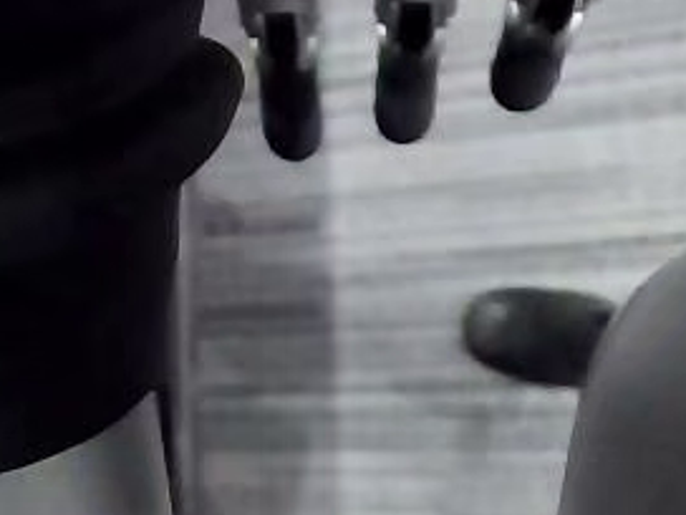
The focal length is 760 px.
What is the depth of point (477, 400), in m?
0.569
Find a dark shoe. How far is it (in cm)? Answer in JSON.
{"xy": [538, 337], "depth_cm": 53.7}
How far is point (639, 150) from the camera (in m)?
0.547
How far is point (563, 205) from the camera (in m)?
0.560
